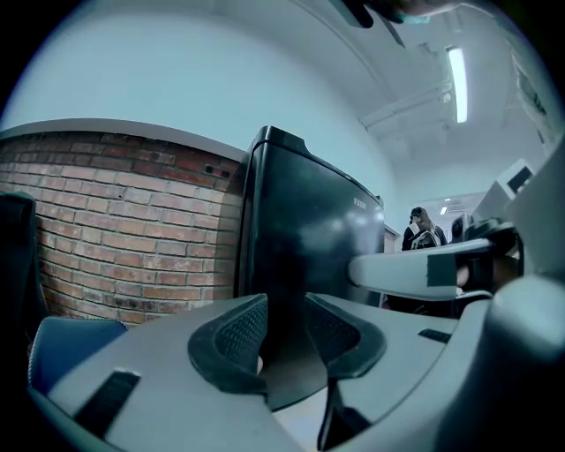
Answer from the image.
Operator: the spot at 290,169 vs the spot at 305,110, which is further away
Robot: The spot at 305,110.
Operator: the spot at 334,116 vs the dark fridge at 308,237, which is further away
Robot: The spot at 334,116.
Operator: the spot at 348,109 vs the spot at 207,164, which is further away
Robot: The spot at 348,109.
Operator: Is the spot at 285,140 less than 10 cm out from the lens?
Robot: No.
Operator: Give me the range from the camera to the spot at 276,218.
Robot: 14.8 cm.
